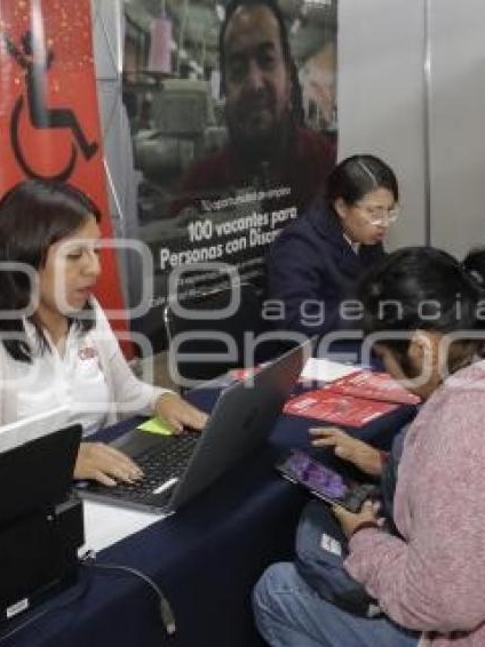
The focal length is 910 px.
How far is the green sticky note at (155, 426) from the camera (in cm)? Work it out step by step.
Edge pixels: (140, 424), (173, 433)
Real size ≈ 7.1 cm
Size in pixels = √((173 − 140)² + (433 − 424)²) = 34 px
Depth = focal length × real size / size in pixels = 910 × 7.1 / 34 = 190.0 cm
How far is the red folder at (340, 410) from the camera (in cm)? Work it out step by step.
Edge pixels: (283, 411), (398, 405)
Real size ≈ 25.4 cm
Size in pixels = √((398 − 283)² + (411 − 405)²) = 115 px
Depth = focal length × real size / size in pixels = 910 × 25.4 / 115 = 201.0 cm
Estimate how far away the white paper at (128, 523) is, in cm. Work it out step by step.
Edge pixels: (83, 509), (166, 517)
Real size ≈ 13.1 cm
Size in pixels = √((166 − 83)² + (517 − 509)²) = 83 px
Depth = focal length × real size / size in pixels = 910 × 13.1 / 83 = 143.6 cm
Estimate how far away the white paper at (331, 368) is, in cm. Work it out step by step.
Edge pixels: (303, 366), (361, 370)
Real size ≈ 14.6 cm
Size in pixels = √((361 − 303)² + (370 − 366)²) = 58 px
Depth = focal length × real size / size in pixels = 910 × 14.6 / 58 = 229.1 cm
